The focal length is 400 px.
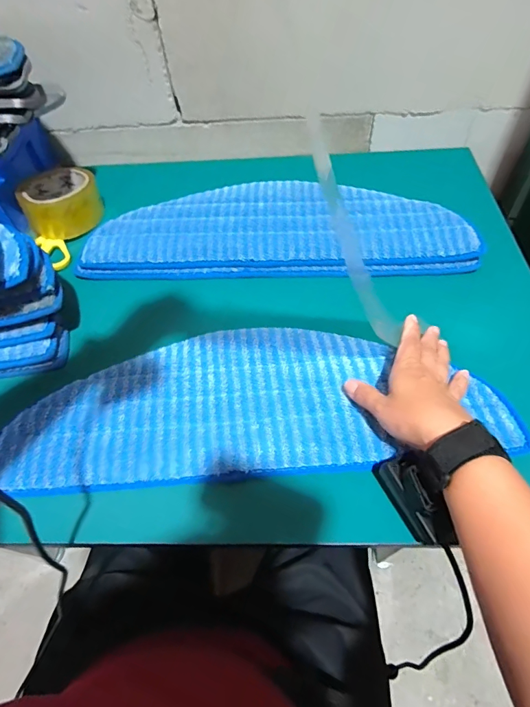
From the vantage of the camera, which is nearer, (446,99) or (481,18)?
(481,18)

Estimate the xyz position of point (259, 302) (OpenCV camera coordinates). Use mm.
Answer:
(-8, -66, 512)

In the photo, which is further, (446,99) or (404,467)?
(446,99)

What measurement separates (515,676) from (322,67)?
0.687 m

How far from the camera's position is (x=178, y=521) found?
0.356 meters

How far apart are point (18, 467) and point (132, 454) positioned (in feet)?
0.358

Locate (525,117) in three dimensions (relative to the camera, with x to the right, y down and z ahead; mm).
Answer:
(402, -365, 613)

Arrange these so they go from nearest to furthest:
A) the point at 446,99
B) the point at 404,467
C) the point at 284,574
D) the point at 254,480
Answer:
1. the point at 404,467
2. the point at 254,480
3. the point at 284,574
4. the point at 446,99

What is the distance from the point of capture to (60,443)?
387 millimetres

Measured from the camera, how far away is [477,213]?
572mm

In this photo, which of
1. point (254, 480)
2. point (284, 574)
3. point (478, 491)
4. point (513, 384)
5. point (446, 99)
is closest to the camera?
point (478, 491)

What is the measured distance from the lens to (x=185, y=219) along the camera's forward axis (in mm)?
541

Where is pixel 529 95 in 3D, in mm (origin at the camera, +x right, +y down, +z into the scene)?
(392, -382, 589)

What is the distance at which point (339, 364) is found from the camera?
0.420 m

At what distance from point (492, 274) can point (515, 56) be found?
1.047 ft

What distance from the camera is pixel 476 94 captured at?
0.593 meters

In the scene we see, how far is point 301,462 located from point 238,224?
1.060 feet

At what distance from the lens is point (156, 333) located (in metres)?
0.494

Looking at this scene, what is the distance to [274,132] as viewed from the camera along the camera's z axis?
0.640 m

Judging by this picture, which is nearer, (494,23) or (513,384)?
(513,384)

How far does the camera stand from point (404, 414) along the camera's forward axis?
32.5 centimetres

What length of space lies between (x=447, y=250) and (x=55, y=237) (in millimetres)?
534

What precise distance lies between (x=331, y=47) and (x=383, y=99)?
0.109 m
